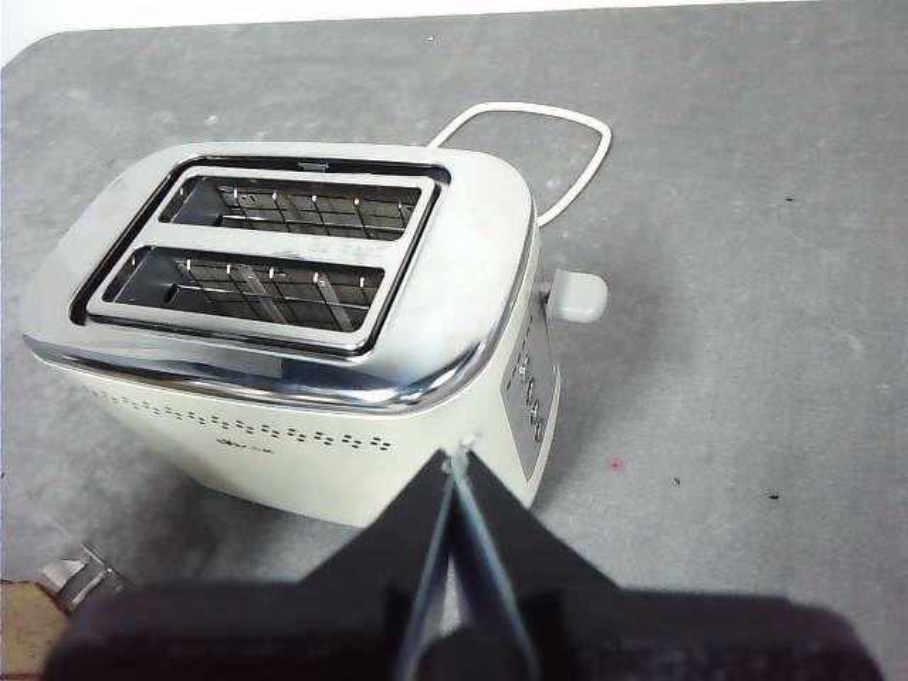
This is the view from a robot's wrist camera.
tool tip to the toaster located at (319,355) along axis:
13.0 cm
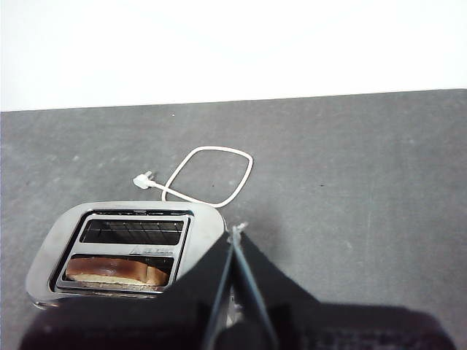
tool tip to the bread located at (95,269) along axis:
18.4 cm
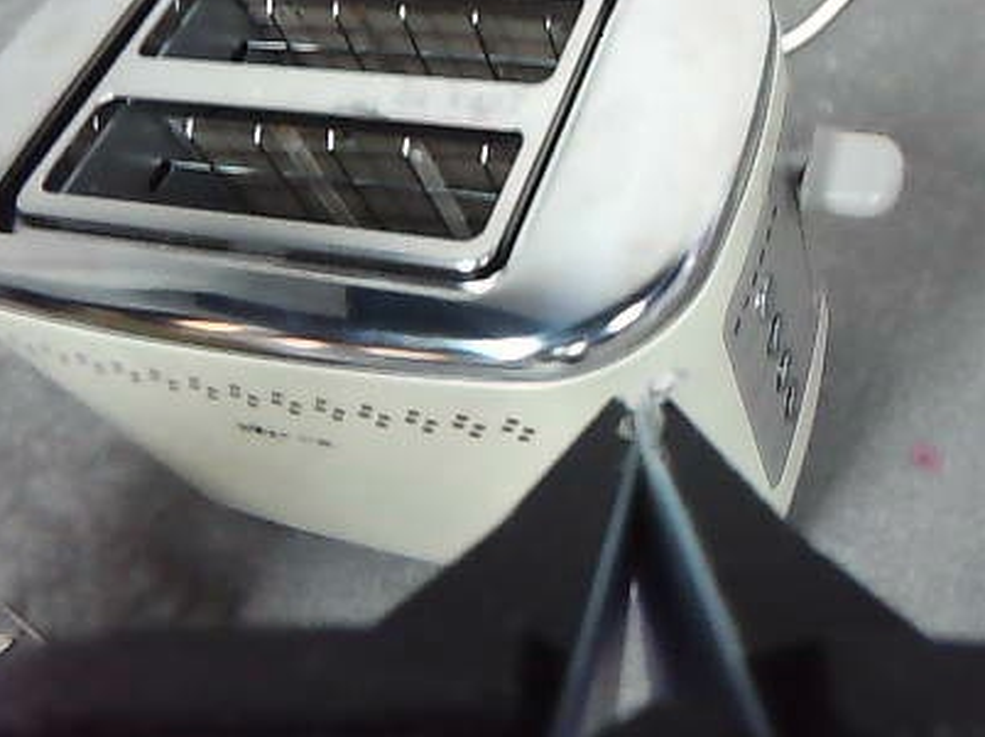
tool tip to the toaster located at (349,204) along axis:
21.4 cm
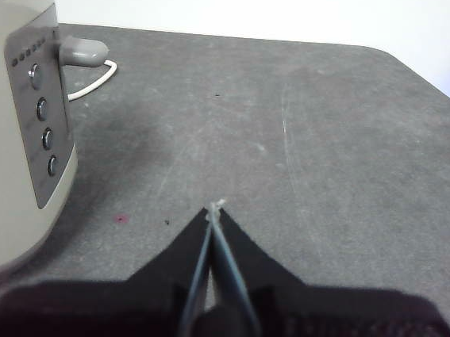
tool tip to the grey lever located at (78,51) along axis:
13.1 cm
